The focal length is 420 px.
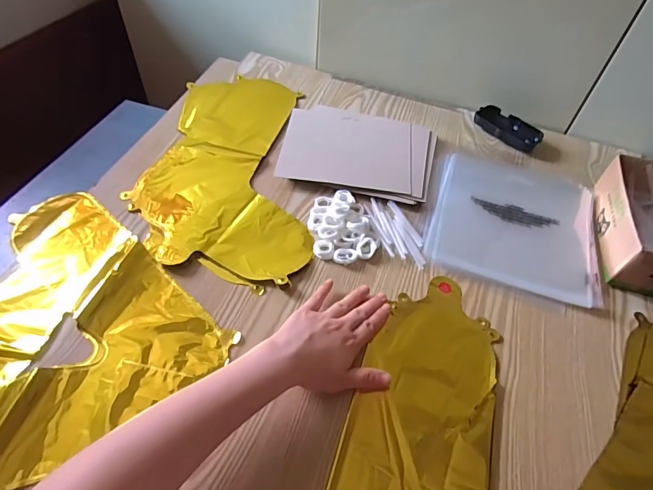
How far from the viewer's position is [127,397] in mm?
408

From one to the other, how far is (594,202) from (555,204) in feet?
0.172

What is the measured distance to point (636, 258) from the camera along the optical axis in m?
0.486

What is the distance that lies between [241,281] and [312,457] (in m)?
0.209

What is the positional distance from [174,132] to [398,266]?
0.406m

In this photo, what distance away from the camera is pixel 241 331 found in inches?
18.00

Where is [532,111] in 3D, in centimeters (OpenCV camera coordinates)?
(35.4, -22.9, 72.5)

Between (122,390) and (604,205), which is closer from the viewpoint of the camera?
(122,390)

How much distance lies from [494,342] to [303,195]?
31.3 centimetres

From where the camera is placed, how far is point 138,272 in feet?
1.597

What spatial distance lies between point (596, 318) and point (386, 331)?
10.07 inches

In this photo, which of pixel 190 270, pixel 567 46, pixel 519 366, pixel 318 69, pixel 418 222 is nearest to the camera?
pixel 519 366

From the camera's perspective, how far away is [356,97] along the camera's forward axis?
758 millimetres

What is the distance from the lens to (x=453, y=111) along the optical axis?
760 mm

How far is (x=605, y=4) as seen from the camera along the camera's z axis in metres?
0.596

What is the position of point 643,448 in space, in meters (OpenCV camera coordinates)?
(0.308, 0.197, 0.410)

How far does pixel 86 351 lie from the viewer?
0.432 meters

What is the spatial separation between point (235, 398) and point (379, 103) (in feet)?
1.901

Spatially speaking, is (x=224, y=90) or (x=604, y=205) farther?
(x=224, y=90)

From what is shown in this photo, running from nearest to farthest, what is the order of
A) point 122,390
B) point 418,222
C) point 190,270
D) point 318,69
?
point 122,390, point 190,270, point 418,222, point 318,69

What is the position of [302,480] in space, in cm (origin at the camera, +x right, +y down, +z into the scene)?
(-2.2, 20.7, 37.2)

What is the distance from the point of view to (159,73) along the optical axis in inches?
41.61

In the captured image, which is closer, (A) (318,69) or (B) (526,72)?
(B) (526,72)
